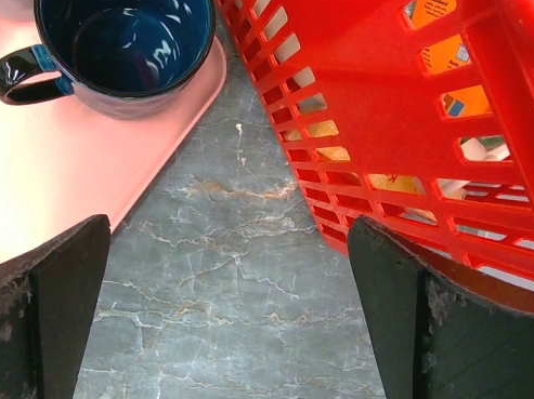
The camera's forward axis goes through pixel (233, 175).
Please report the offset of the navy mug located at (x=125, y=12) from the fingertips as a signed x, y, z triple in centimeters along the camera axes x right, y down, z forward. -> (-7.0, -12.7, 13.4)
